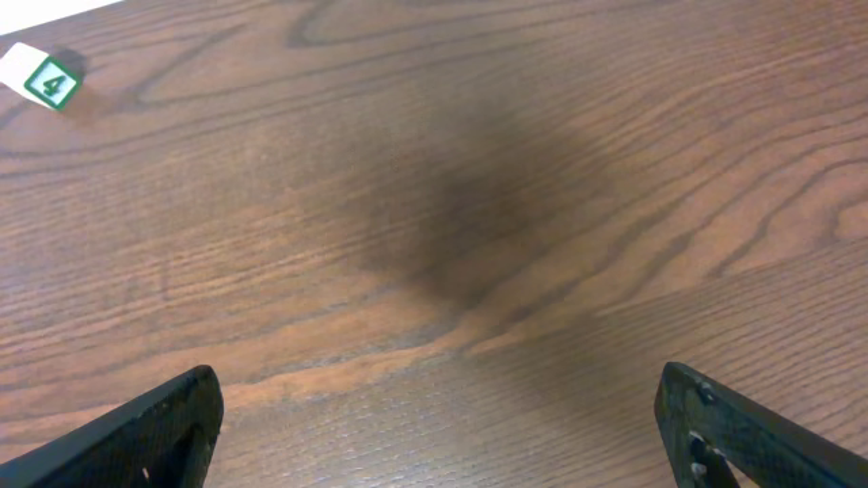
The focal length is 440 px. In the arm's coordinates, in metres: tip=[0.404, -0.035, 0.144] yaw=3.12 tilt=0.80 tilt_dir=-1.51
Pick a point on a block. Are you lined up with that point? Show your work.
Block: at (34, 73)
Spot straight below the gripper: (455, 408)
Error right in the picture ≈ -0.288 m
Error up in the picture ≈ 0.216 m
Picture right, in the arm's axes = (cos(yaw), sin(yaw)) = (cos(3.12), sin(3.12)) = (-1.000, 0.022)
Picture up, in the arm's axes = (-sin(yaw), cos(yaw)) = (-0.022, -1.000)
Move = error right * picture right + error up * picture up = -0.288 * (-1.000, 0.022) + 0.216 * (-0.022, -1.000) = (0.283, -0.222) m
New position = tip + move = (0.404, -0.035) + (0.283, -0.222) = (0.687, -0.257) m
Distance to move = sqrt(0.283^2 + (-0.222)^2) = 0.360 m
Lined up (within 0.02 m)? 0.360 >= 0.02, so no
